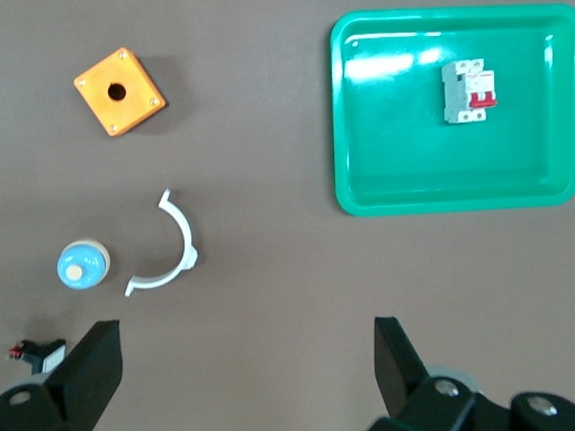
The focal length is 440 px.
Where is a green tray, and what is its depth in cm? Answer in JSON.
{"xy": [402, 161], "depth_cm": 59.6}
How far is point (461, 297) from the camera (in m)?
0.623
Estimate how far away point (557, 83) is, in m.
0.585
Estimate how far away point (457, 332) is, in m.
0.629
